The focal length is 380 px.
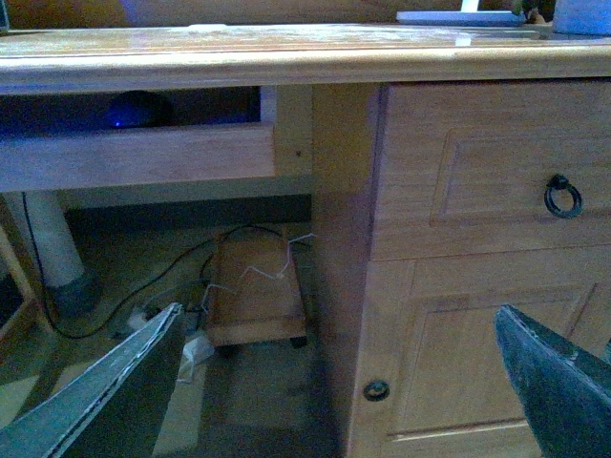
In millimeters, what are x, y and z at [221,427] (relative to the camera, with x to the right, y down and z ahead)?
(-195, 448, 869)

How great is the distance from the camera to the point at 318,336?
1.035 metres

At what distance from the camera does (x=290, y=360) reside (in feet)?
3.439

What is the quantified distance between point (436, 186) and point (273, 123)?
176mm

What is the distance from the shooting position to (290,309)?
1.054 metres

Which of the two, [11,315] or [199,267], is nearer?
[11,315]

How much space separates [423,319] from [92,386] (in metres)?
0.482

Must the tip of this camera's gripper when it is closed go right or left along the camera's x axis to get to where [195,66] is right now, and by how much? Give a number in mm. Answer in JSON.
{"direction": "left", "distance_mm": 92}

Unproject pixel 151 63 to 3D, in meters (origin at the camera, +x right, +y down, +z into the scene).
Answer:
(-0.116, -0.128, 0.284)

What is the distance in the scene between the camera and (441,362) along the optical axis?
0.552 meters

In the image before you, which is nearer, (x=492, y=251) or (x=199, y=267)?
(x=492, y=251)

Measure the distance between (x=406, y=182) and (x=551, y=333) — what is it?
310 mm

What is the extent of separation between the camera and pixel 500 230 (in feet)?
1.406

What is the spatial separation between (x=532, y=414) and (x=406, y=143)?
30.2 centimetres

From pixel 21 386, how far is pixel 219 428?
0.567 metres

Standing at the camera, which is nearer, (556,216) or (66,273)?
(556,216)

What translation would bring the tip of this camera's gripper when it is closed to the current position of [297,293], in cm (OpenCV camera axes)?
(-3.3, 15.2, 100.8)

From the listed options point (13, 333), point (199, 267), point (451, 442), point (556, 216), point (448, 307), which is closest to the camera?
point (556, 216)

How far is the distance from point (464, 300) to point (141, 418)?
1.565 feet

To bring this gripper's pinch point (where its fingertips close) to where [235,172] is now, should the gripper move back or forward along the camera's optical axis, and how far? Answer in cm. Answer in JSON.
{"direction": "forward", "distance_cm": 24.8}

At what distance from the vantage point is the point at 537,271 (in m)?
0.473

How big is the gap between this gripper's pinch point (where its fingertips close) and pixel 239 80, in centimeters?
24.9

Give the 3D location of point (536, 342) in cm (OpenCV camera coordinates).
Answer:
(5.2, 2.4, 8.5)

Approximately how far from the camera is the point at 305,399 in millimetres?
933

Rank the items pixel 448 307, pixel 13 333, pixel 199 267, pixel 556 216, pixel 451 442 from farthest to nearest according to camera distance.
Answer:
1. pixel 199 267
2. pixel 13 333
3. pixel 451 442
4. pixel 448 307
5. pixel 556 216

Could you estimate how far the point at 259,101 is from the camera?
340 millimetres

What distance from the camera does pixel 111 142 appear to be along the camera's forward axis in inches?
12.58
